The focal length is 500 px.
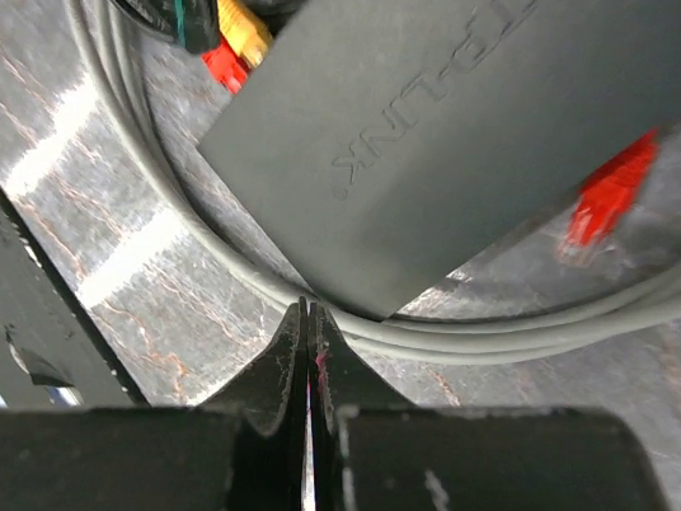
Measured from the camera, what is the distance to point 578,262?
0.591ft

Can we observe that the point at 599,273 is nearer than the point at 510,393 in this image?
Yes

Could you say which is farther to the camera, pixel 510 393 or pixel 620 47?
pixel 510 393

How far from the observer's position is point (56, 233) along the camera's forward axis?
0.909 feet

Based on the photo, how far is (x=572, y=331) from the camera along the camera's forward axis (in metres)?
0.180

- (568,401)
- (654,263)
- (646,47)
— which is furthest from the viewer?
(568,401)

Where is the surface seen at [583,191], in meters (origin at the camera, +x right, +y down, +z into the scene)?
(0.079, -0.021, 0.165)

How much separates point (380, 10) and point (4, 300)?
29.8 cm

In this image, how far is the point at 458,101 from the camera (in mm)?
151

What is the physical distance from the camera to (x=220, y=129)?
0.612 ft

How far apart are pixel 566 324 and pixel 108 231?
0.224m

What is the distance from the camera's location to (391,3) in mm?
150

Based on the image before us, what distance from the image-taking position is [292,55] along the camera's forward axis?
0.548 feet

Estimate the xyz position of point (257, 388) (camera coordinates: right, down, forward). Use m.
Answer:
(-0.015, 0.023, 0.087)

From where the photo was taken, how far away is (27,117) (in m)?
0.259

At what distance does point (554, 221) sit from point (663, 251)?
3.5 centimetres

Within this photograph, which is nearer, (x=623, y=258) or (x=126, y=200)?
(x=623, y=258)

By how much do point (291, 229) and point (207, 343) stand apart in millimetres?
103

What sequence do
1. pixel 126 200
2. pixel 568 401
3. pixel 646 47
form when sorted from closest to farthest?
pixel 646 47 → pixel 568 401 → pixel 126 200

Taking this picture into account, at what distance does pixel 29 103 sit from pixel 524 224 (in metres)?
0.254

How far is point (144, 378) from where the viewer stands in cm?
28.5

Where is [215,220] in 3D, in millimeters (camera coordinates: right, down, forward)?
(-59, -17, 233)

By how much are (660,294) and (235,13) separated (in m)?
0.177
